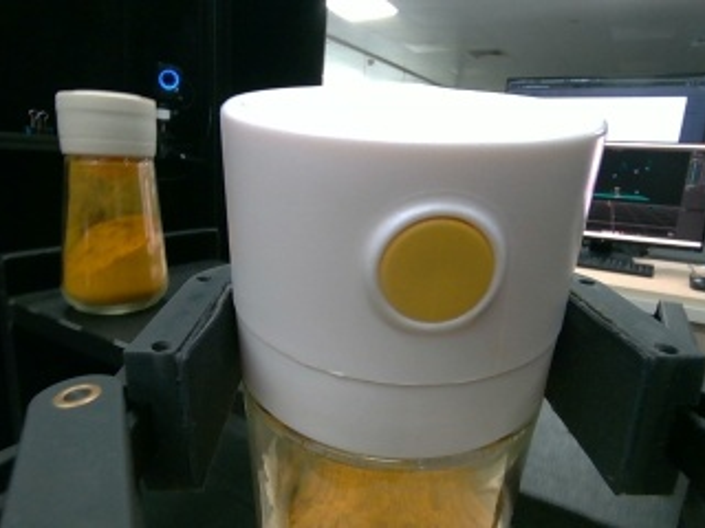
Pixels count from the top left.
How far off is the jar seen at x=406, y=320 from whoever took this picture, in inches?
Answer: Roughly 2.5 in from the viewpoint.
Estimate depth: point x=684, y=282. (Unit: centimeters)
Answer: It's 141.0 cm away.
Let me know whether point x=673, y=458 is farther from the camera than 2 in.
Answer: yes
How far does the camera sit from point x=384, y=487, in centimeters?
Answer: Looks like 7.5 cm.
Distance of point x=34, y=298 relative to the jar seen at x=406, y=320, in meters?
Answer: Approximately 0.311 m.
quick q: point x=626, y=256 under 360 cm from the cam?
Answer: yes
